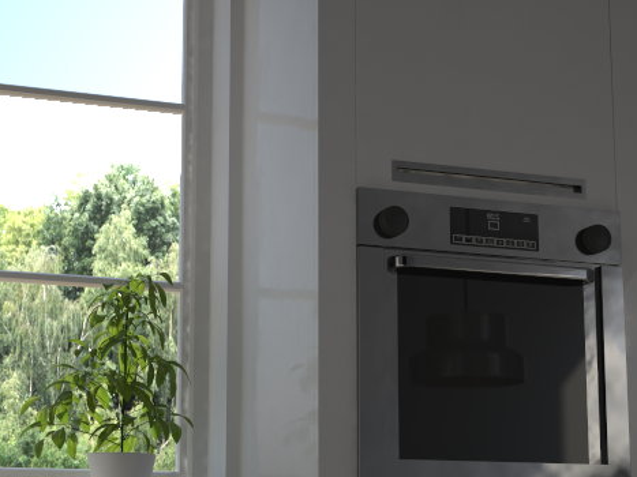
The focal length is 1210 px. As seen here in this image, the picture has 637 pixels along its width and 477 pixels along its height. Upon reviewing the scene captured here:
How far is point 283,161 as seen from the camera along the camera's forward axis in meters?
2.65

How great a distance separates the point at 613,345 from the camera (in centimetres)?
259

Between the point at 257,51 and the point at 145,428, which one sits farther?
the point at 145,428

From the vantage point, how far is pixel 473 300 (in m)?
2.50

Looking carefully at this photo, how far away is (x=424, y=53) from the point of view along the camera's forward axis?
259cm

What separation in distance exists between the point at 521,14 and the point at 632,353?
2.52ft

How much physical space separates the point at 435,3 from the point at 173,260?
10042mm

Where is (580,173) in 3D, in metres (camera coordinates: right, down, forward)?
(0.56, -0.14, 2.66)

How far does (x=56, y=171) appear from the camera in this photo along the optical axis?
12096mm

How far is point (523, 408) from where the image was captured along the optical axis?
249cm

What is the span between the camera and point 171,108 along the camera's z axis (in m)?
3.09

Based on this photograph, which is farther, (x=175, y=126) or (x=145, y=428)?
(x=175, y=126)

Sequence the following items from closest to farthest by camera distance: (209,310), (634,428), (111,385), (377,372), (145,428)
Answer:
(377,372) → (634,428) → (111,385) → (209,310) → (145,428)

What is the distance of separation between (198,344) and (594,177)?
101 cm

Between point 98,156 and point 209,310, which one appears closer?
point 209,310

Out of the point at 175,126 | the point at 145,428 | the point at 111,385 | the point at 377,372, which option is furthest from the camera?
the point at 175,126

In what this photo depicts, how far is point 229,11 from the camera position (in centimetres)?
302

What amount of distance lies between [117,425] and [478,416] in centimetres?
78

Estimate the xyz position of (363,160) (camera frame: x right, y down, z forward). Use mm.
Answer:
(89, -157, 2481)

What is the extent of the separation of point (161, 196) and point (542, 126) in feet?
33.3

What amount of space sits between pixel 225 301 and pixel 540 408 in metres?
0.79

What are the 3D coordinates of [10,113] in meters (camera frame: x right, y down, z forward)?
(-3.06, -1.24, 11.97)

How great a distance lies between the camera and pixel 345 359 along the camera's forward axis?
2.37m
